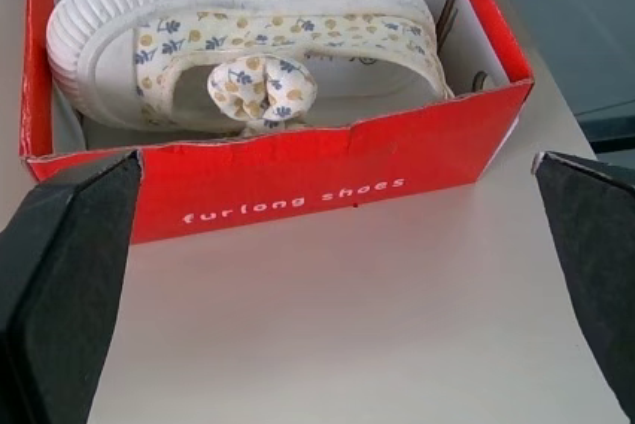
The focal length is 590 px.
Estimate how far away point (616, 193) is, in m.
0.080
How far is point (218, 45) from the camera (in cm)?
26.7
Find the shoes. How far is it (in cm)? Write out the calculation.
Position in the image: (249, 58)
Endpoints: (47, 46), (436, 58)
Size in pixels = √((436 - 47)² + (58 - 46)²) = 389 px
Actual size ≈ 17.9 cm
Depth = focal length × actual size / size in pixels = 590 × 17.9 / 389 = 27.1 cm
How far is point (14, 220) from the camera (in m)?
0.074
